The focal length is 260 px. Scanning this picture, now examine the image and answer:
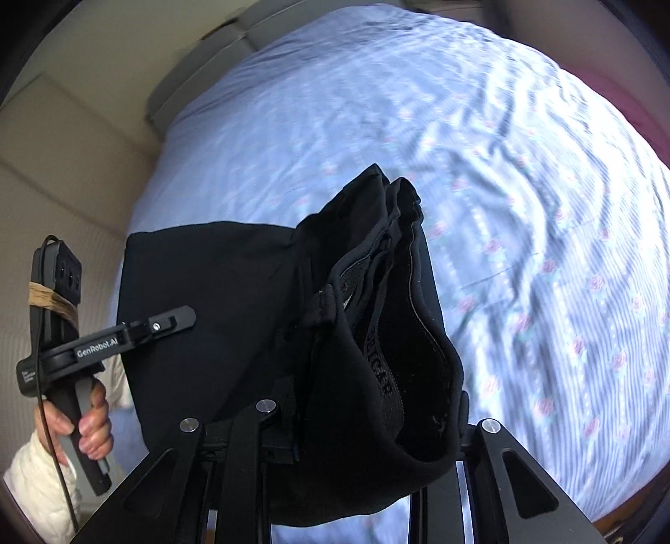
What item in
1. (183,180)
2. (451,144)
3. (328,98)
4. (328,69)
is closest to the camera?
(451,144)

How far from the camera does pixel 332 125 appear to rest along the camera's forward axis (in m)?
0.39

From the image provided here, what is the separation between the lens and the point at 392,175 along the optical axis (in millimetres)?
291

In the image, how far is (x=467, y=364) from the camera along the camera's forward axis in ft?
0.64

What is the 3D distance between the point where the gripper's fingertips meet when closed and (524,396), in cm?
16.7

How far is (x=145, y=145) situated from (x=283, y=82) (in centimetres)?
185.5

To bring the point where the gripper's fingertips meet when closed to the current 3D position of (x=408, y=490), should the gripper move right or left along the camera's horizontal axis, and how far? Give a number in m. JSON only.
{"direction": "right", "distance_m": 0.018}

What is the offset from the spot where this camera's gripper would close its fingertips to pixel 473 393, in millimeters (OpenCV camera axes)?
(113, 51, 55)

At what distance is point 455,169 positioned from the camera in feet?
0.83

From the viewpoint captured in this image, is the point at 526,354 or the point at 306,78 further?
the point at 306,78

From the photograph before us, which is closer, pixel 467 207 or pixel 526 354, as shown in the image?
pixel 526 354

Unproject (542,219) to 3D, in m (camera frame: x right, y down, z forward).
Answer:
(0.204, -0.070, 0.193)

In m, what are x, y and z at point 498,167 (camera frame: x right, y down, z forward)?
(0.182, -0.137, 0.230)

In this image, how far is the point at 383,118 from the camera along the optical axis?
0.34m

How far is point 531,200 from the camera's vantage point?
20.3 centimetres

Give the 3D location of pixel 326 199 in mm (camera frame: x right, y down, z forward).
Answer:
(-16, -116, 325)

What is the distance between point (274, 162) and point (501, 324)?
427 mm

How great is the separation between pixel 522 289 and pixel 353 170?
9.97 inches

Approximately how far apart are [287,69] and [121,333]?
3.114 feet

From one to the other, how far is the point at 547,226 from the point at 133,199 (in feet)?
7.48

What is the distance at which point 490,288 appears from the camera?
204 mm

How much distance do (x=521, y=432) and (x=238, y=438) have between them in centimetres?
21.7

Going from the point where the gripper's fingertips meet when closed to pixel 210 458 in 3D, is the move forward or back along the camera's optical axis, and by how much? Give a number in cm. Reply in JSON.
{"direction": "back", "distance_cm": 7.0}

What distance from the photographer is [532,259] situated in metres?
0.19

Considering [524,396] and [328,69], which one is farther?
[328,69]

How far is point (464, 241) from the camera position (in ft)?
0.75

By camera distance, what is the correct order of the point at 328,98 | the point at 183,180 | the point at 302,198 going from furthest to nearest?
the point at 183,180, the point at 328,98, the point at 302,198
